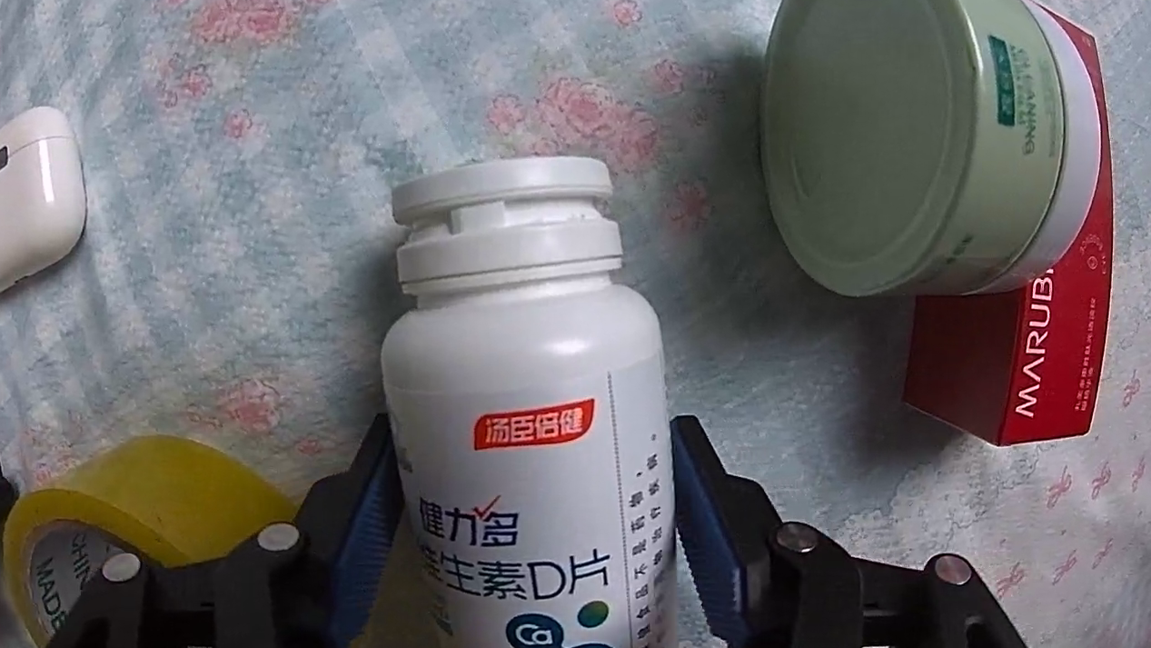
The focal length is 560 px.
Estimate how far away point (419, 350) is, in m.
0.08
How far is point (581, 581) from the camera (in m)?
0.08
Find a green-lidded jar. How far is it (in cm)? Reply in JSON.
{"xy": [912, 86], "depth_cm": 6.6}
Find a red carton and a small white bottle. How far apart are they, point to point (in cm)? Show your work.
Red carton: at (1008, 365), depth ≈ 8.4 cm
Small white bottle: at (523, 365), depth ≈ 7.5 cm
Difference in the image plane ≈ 10.0 cm
Depth difference = 8.4 - 7.5 = 0.9 cm
Distance = √(difference in the image plane² + depth difference²) = √(10.0² + 0.9²) = 10.0 cm
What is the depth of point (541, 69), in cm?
11.2
